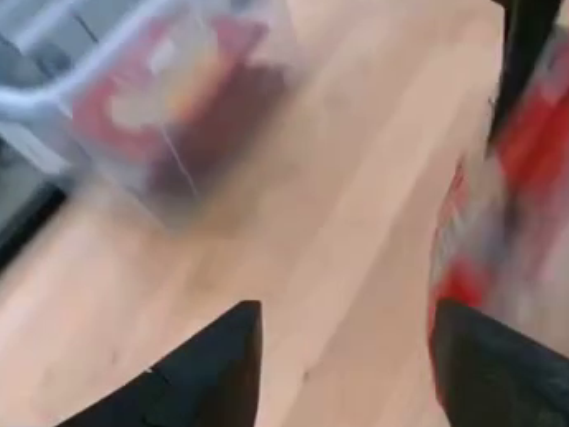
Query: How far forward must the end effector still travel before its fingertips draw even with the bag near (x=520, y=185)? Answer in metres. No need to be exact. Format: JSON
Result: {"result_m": 0.09}
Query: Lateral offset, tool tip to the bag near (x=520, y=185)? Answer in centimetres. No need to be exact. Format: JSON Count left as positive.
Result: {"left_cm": -7}
